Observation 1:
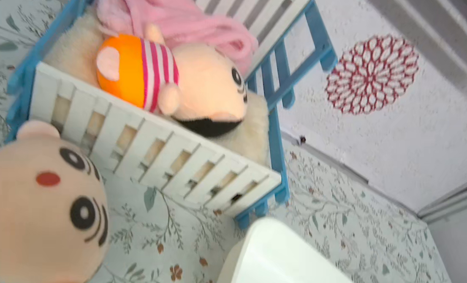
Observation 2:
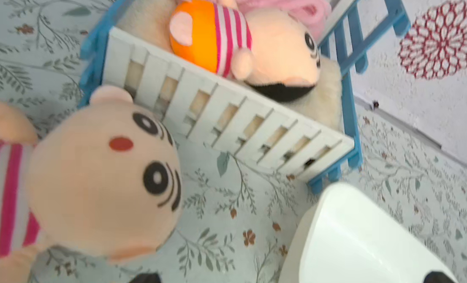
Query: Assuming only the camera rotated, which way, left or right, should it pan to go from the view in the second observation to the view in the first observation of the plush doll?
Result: right
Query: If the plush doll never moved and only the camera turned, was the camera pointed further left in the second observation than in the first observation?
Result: yes
